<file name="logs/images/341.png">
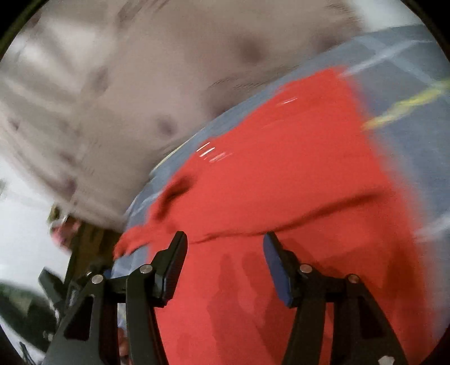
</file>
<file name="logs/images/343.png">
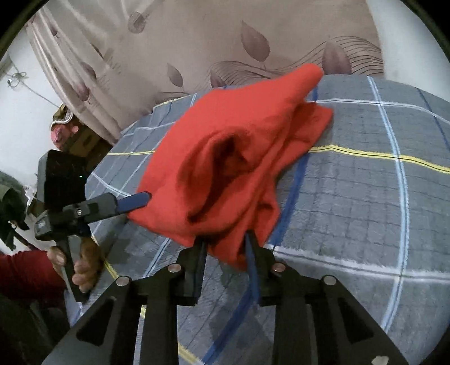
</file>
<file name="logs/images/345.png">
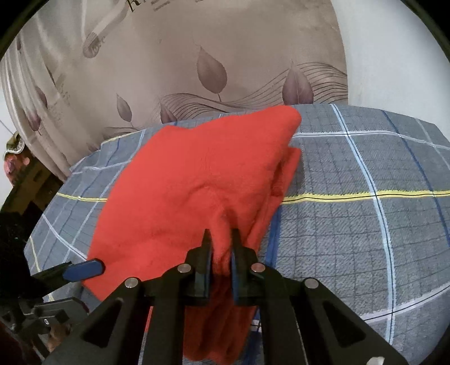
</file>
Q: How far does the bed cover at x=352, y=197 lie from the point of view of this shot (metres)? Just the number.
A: 0.130
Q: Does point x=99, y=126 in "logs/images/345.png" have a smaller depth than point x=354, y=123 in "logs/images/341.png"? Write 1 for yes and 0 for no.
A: 0
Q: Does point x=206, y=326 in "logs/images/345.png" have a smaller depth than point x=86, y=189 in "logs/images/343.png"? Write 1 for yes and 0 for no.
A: 1
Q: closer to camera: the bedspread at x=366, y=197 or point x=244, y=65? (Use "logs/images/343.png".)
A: bedspread at x=366, y=197
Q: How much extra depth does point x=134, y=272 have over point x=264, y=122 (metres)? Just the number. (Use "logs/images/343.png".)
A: 0.022
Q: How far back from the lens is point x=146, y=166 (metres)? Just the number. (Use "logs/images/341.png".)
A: 0.545
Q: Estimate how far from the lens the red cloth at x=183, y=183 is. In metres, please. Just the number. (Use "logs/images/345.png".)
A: 0.145
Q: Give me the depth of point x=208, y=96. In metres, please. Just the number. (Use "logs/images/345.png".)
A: 0.293
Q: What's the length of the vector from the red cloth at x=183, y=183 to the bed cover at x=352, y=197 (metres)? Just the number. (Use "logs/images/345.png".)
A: 0.156
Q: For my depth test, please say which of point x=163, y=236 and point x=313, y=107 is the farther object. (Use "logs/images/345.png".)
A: point x=313, y=107
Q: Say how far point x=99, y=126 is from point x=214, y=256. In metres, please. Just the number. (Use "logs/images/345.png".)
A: 0.581
